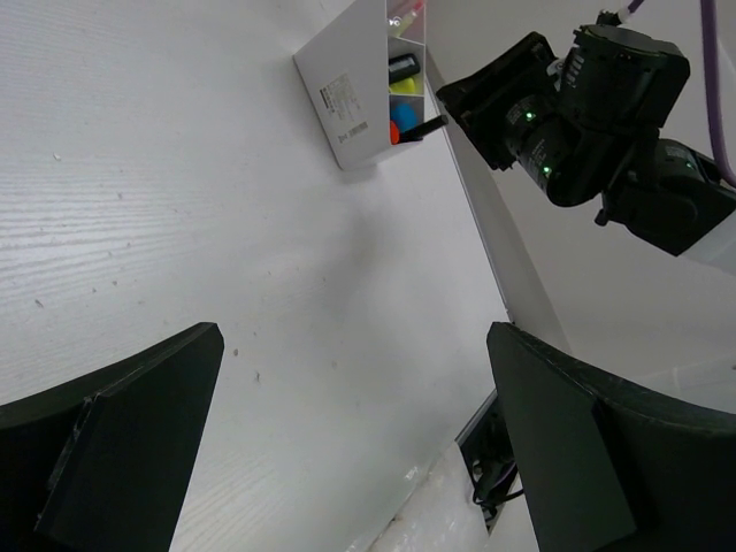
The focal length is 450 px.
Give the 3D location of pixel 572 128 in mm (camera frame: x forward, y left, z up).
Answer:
(342, -154, 118)

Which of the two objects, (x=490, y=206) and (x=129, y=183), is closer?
(x=129, y=183)

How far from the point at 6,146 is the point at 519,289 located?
803mm

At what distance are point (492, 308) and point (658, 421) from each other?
0.716m

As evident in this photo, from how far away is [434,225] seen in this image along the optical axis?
2.194 feet

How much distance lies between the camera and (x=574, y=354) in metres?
0.864

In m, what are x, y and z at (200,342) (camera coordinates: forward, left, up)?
(0.133, 0.051, -0.018)

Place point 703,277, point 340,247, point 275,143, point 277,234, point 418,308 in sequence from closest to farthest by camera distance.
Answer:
point 277,234 → point 275,143 → point 340,247 → point 418,308 → point 703,277

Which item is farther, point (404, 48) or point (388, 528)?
point (404, 48)

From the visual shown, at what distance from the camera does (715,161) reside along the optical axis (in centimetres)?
35.2

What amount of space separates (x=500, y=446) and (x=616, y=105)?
458mm

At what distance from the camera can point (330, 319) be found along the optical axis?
436 millimetres

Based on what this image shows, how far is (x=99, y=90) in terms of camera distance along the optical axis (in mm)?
309

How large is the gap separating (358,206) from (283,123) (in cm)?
12.4

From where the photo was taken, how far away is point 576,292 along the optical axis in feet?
2.752

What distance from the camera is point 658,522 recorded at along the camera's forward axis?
0.221 feet

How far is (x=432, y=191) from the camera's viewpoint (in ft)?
2.283

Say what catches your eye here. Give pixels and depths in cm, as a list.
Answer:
- box (345,92): 47.8 cm
